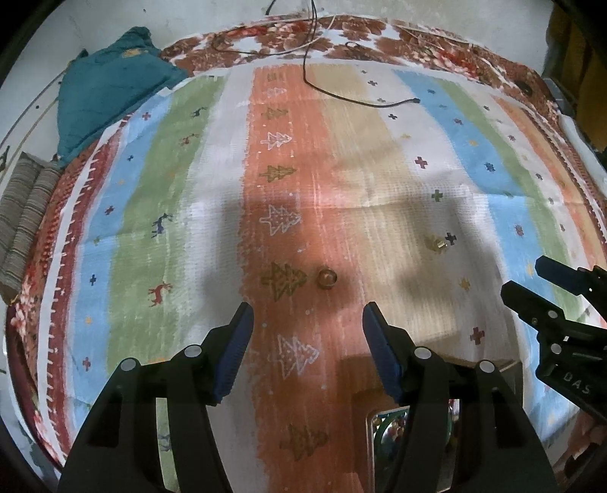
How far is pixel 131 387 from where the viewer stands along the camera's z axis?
51mm

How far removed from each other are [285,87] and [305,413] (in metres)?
0.473

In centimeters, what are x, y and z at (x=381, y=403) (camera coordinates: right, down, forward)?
(6.4, 13.4, 16.4)

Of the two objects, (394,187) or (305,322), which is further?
(394,187)

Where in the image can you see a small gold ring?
(326,278)

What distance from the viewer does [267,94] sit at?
1.108 feet

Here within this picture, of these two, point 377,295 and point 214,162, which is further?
point 214,162

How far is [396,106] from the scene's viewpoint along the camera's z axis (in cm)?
32.7

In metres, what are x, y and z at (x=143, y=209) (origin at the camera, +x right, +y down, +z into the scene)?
(-0.215, -0.053, 0.249)

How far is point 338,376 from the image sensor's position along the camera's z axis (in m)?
0.175

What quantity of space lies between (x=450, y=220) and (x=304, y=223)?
17.1 cm

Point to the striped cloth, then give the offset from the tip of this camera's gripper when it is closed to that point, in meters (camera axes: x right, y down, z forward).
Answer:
[182,197], offset (-0.151, -0.099, 0.118)

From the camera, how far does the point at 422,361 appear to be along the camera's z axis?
69mm

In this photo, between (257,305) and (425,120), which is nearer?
(257,305)

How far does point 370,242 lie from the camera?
23.0 centimetres

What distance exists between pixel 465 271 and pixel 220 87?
0.514m

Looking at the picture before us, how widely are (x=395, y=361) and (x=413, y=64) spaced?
69.4 centimetres

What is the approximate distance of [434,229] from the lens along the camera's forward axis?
0.767 feet

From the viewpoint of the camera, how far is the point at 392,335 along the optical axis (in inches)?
3.44
